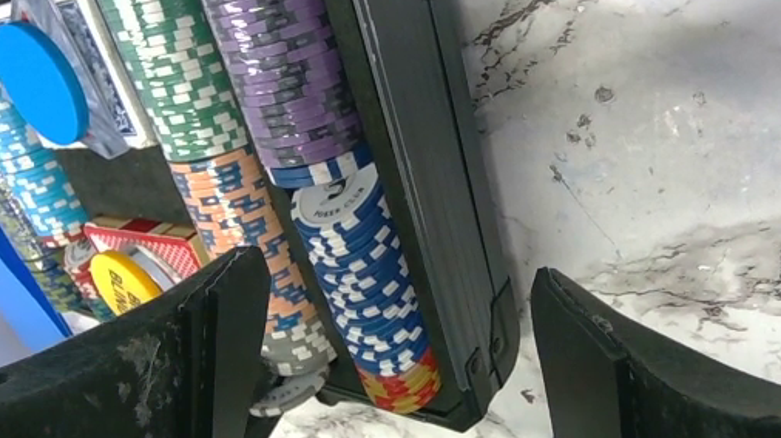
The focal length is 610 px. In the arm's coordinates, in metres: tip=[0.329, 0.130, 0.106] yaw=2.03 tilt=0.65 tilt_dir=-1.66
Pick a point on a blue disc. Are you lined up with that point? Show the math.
Blue disc: at (40, 82)
Spot straight below the gripper: (543, 142)
Gap right in the picture ≈ -0.172 m
Gap up in the picture ≈ 0.017 m
Picture right, in the arm's axes = (cos(yaw), sin(yaw)) = (cos(2.03), sin(2.03)) = (-0.443, 0.896)
Picture up, in the arm's axes = (-sin(yaw), cos(yaw)) = (-0.896, -0.443)
Move = gap right * picture right + gap up * picture up = -0.172 * (-0.443, 0.896) + 0.017 * (-0.896, -0.443) = (0.061, -0.162) m
Goal = tip + move = (0.329, 0.130) + (0.061, -0.162) = (0.390, -0.032) m
Distance to move = sqrt(0.061^2 + (-0.162)^2) = 0.173 m
Lined up (within 0.02 m)? 0.173 >= 0.02, so no
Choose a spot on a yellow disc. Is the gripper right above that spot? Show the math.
Yellow disc: at (127, 287)
Spot straight below the gripper: (543, 142)
Gap right in the picture ≈ -0.164 m
Gap up in the picture ≈ -0.082 m
Picture right, in the arm's axes = (cos(yaw), sin(yaw)) = (cos(2.03), sin(2.03)) = (-0.443, 0.896)
Picture up, in the arm's axes = (-sin(yaw), cos(yaw)) = (-0.896, -0.443)
Move = gap right * picture right + gap up * picture up = -0.164 * (-0.443, 0.896) + (-0.082) * (-0.896, -0.443) = (0.146, -0.111) m
Goal = tip + move = (0.329, 0.130) + (0.146, -0.111) = (0.475, 0.019) m
Distance to move = sqrt(0.146^2 + (-0.111)^2) = 0.183 m
Lined up (within 0.02 m)? 0.183 >= 0.02, so no
